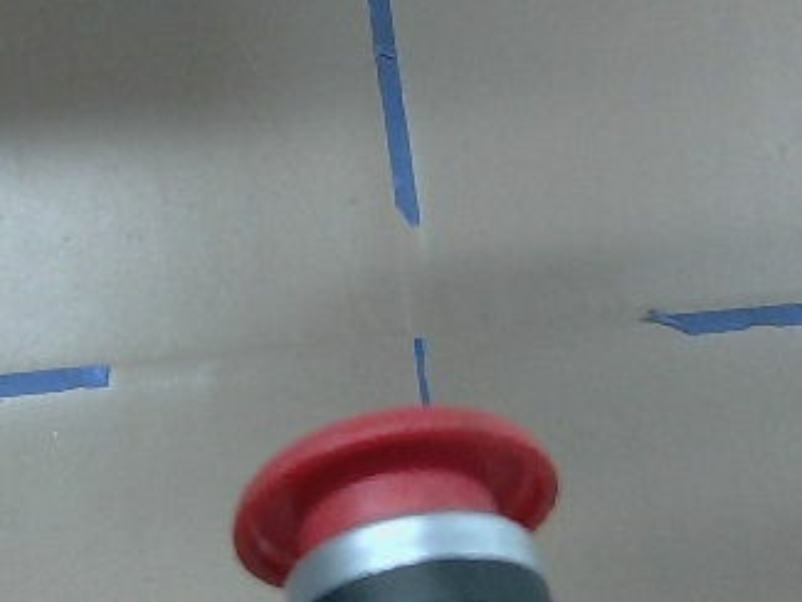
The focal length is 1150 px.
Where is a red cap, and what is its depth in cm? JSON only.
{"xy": [388, 465], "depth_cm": 14.0}
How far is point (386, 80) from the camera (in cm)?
52.3
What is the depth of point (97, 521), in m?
0.479
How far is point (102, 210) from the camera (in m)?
0.504
